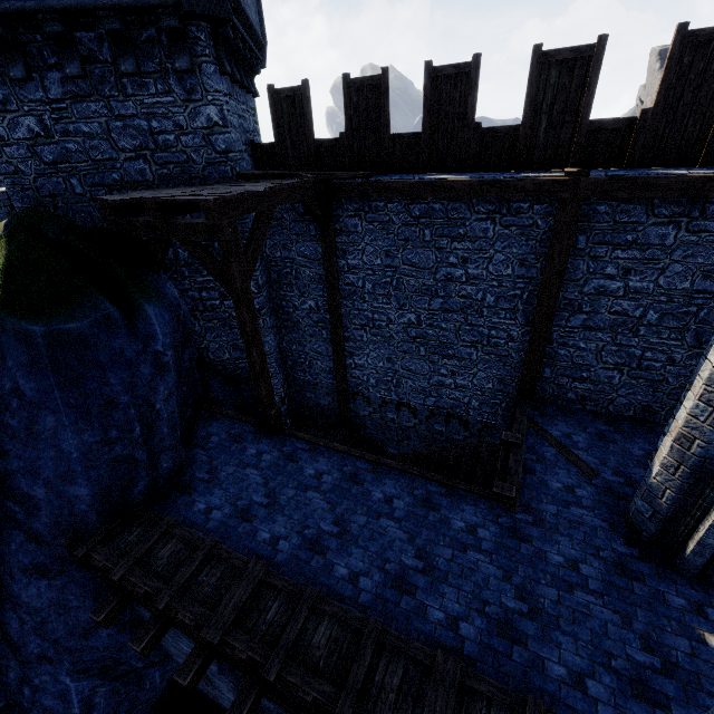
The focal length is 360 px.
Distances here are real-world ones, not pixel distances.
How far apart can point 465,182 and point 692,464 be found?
19.3 feet

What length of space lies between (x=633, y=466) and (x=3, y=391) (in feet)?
37.7

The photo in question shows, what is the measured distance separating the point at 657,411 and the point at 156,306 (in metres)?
10.6

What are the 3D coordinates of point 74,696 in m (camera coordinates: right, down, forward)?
(-5.72, 6.87, 7.22)

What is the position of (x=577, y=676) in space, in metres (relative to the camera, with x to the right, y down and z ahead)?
(2.68, 3.89, 4.35)

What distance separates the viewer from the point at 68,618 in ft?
22.5

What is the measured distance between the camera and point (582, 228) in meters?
6.72

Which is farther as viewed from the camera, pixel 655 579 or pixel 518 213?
pixel 518 213

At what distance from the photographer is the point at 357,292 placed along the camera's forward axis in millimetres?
9508

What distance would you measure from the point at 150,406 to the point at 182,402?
91 cm

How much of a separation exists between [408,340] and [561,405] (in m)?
4.01

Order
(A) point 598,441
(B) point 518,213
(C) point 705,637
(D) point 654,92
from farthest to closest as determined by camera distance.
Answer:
(D) point 654,92
(A) point 598,441
(B) point 518,213
(C) point 705,637

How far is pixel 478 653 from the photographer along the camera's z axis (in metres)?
4.60

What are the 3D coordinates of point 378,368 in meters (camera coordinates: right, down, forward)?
(0.64, 0.34, 10.47)

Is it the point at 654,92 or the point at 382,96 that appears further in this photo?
the point at 654,92

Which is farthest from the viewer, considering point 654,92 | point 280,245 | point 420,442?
point 654,92

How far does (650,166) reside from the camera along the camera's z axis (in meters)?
6.64

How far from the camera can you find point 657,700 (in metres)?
4.13

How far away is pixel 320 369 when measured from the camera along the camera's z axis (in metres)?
11.5

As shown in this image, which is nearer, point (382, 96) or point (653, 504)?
point (653, 504)

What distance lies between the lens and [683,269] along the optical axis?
252 inches

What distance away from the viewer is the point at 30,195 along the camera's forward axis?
25.5 ft

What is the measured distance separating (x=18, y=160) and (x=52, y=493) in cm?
681
